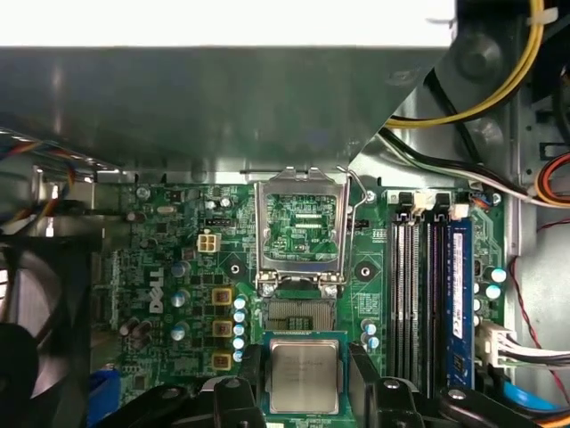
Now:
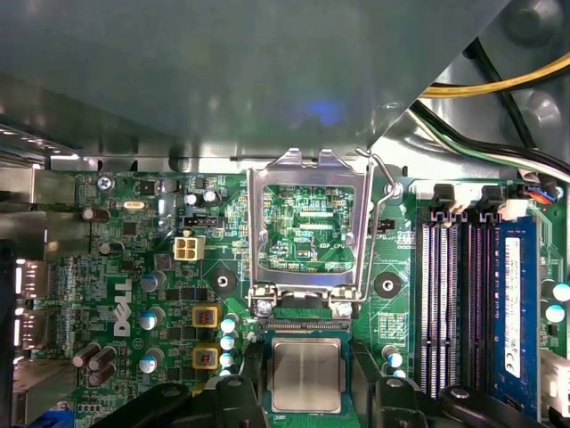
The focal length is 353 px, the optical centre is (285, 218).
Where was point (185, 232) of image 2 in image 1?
[206, 230]
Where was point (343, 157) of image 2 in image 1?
[328, 171]
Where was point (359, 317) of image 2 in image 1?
[342, 297]
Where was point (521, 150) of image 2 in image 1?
[467, 165]
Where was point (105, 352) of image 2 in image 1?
[143, 325]
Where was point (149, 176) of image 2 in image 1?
[176, 186]
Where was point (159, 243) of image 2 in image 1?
[185, 239]
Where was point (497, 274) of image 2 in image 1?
[449, 261]
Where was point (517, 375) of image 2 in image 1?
[460, 337]
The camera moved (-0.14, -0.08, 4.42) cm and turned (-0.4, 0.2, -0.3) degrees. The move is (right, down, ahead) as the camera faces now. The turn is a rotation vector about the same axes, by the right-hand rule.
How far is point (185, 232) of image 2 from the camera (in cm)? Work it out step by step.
Match in image 1: (206, 230)
Lens distortion: small
With the camera's turn undone = (206, 230) rotated by (0.4, -0.2, 0.3) degrees = (205, 227)
Shift in x = 205 − 185 = 20 px
Pixels from centre = 205 − 285 = -80 px
Depth = (focal length × move right − pixels from centre × move ahead) ÷ shift = (353 × (-0.14) − (-80) × 4.42) ÷ 20 = (-49.42 − (-353.6)) ÷ 20 = 304.18 ÷ 20 = 15.2 cm
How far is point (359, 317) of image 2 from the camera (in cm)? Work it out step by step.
Match in image 1: (342, 297)
Lens distortion: small
With the camera's turn undone = (342, 297) rotated by (0.4, -0.2, 0.3) degrees = (340, 295)
Shift in y = 295 − 317 = -22 px
Pixels from centre = 295 − 218 = 77 px
Depth = (focal length × move down − pixels from centre × move ahead) ÷ shift = (353 × (-0.08) − 77 × 4.42) ÷ (-22) = (-28.24 − 340.34) ÷ (-22) = -368.58 ÷ (-22) = 16.8 cm
